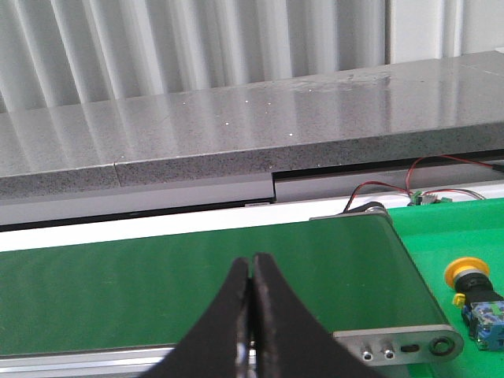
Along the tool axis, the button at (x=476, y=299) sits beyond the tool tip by 17.0cm.
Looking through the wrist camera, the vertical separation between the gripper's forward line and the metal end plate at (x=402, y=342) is 11.5cm down.
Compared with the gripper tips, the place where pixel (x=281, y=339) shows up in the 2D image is lower.
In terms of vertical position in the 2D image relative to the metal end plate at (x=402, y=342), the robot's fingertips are further up.
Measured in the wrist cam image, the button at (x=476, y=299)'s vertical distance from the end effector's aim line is 13.4cm down.
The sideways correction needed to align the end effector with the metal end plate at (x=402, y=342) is 9.4cm right.
